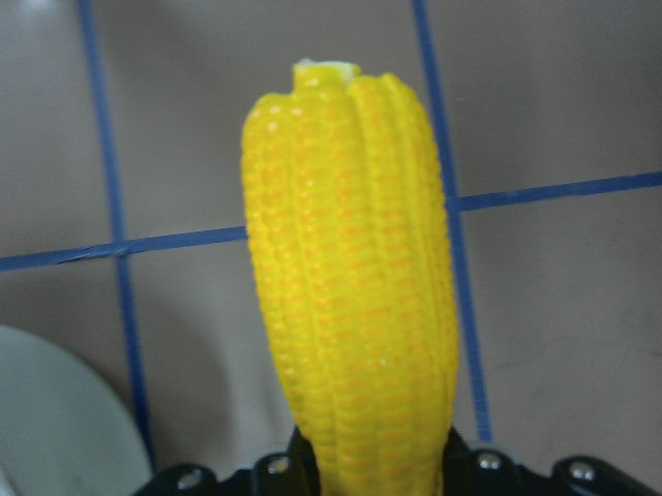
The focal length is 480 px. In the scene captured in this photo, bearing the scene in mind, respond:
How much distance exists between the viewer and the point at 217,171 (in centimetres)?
36.1

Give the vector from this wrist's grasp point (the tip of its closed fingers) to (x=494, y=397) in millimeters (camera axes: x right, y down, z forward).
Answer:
(107, 51, 193)

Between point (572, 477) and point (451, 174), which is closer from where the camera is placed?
point (572, 477)

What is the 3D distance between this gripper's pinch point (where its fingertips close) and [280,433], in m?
0.22

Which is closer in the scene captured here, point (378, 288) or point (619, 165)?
point (378, 288)

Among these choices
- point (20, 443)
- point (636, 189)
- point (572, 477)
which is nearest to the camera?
point (572, 477)

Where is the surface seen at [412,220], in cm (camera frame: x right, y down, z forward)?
(2.0, -0.7, 12.1)

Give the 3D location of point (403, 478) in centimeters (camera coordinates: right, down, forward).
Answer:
(1.9, 6.0, 12.5)

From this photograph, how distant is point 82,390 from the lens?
1.086ft

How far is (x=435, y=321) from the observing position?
0.12 metres

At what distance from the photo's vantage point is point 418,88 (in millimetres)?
357

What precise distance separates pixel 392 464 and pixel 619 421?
1.012 feet

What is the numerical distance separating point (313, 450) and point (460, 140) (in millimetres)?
284

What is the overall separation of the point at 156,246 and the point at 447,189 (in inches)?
8.71

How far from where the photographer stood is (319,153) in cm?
11.8

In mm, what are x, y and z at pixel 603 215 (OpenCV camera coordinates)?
(199, -25, 353)

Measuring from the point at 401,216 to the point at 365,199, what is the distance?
0.01 metres

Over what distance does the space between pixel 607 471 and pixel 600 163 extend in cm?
30.2

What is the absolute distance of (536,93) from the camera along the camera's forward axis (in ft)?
1.16

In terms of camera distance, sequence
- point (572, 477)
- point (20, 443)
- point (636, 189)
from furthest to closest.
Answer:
point (636, 189) > point (20, 443) > point (572, 477)

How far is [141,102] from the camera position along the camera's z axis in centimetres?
36.3

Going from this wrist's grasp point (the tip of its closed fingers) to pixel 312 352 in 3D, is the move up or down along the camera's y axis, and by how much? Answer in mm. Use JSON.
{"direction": "up", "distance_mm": 32}

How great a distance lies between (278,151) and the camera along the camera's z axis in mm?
120

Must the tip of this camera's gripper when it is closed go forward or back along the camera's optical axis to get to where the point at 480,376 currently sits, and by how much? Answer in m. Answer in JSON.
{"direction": "forward", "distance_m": 0.193}

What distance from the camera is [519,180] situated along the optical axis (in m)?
0.35

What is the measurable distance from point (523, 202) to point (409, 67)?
13.1cm

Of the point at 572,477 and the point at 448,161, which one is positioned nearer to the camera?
the point at 572,477
